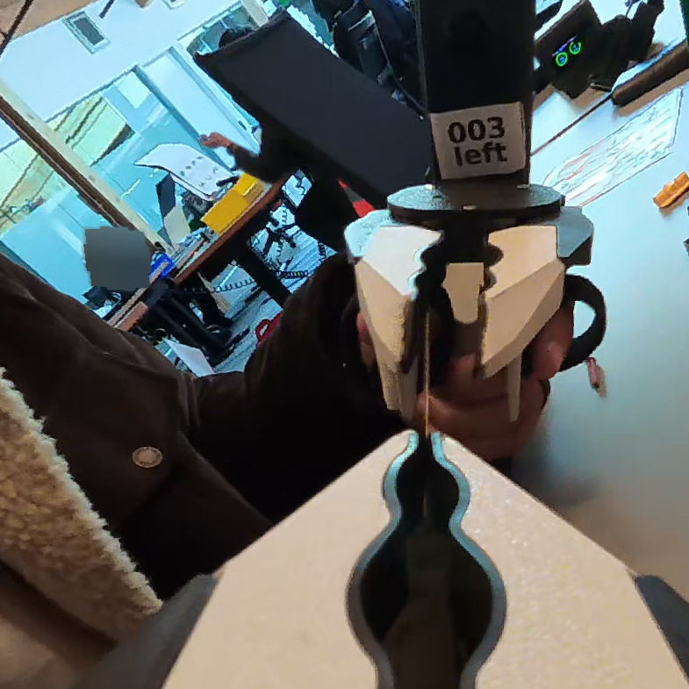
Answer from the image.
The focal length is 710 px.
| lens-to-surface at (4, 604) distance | 12.6 inches |
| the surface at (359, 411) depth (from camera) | 15.7 inches |
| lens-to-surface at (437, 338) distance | 11.8 inches |
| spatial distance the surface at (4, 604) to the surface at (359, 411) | 7.7 inches |
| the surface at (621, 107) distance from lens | 27.4 inches |
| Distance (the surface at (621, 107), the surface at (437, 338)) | 19.6 inches |
